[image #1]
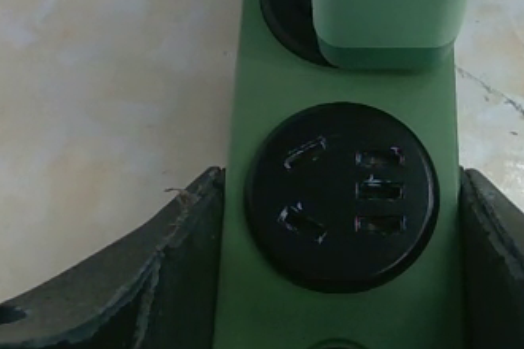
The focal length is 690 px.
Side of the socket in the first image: right.
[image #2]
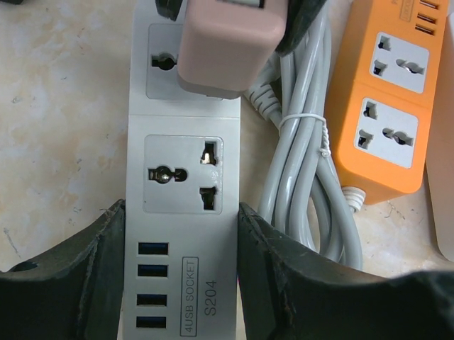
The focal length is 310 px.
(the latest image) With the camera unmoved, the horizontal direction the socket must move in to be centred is left.
